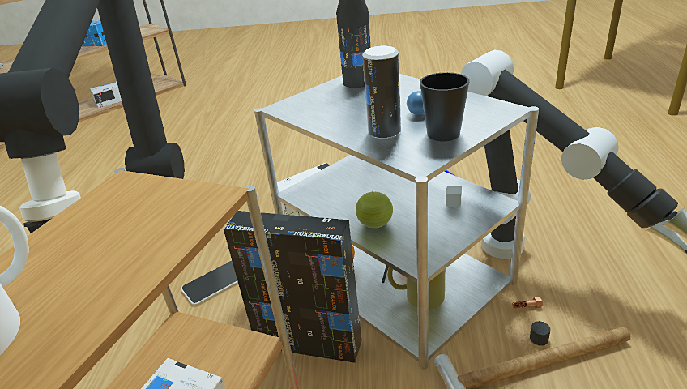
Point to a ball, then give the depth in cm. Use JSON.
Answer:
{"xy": [415, 103], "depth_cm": 83.8}

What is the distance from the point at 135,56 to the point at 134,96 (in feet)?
0.278

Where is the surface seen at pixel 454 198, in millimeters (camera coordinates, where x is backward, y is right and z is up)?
(-944, 207, -8)

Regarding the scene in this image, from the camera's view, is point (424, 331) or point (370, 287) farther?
point (370, 287)

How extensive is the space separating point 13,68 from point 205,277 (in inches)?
22.59

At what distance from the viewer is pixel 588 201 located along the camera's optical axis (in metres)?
1.262

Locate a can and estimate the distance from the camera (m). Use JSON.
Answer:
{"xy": [382, 91], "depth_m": 0.752}

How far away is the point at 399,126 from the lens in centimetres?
79.8

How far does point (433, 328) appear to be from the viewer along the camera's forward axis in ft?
3.136

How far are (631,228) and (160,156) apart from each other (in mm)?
1089

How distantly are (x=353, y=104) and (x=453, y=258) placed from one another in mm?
329

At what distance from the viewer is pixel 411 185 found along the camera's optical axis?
1.028m

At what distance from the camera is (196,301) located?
42.49 inches

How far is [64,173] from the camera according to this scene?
1.649 m

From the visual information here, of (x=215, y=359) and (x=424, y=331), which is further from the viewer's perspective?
(x=424, y=331)

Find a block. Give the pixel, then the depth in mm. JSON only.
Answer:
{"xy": [453, 196], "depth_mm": 942}

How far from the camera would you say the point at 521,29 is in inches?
97.76

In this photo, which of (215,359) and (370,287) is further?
(370,287)

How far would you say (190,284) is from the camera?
112.6 cm

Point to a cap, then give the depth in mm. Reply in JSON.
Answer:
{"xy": [539, 333], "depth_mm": 902}

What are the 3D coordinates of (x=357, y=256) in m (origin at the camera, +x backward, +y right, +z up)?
(-1.151, 0.032, -0.140)
